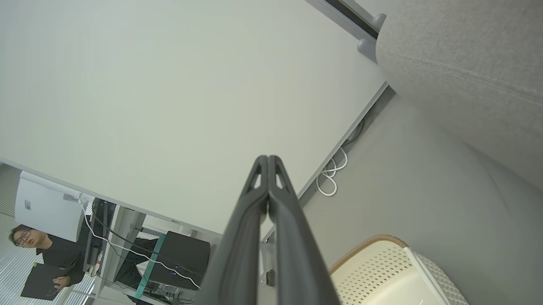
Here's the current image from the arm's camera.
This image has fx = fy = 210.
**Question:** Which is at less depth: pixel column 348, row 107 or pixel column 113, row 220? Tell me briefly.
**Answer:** Pixel column 348, row 107 is nearer.

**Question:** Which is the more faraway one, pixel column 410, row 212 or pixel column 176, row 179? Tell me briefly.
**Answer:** Pixel column 176, row 179 is deeper.

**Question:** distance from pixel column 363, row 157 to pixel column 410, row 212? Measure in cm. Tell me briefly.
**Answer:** About 27.3 centimeters.

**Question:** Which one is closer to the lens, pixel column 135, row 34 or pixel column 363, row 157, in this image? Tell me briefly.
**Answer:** Pixel column 135, row 34, I think.

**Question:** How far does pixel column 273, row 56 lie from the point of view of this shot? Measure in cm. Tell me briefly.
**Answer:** 63.7 centimeters.

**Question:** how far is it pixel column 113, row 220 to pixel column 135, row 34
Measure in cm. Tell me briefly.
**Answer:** That's roughly 91.9 centimeters.

